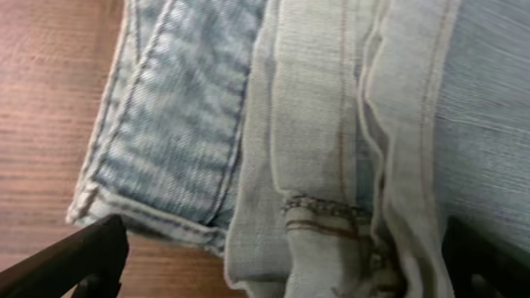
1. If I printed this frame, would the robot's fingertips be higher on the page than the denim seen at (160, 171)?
No
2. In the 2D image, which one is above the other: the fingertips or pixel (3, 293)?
The fingertips
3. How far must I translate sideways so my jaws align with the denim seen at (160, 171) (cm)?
Left: 4.6 centimeters
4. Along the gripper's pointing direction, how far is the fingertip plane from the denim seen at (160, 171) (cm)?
2.8 centimeters
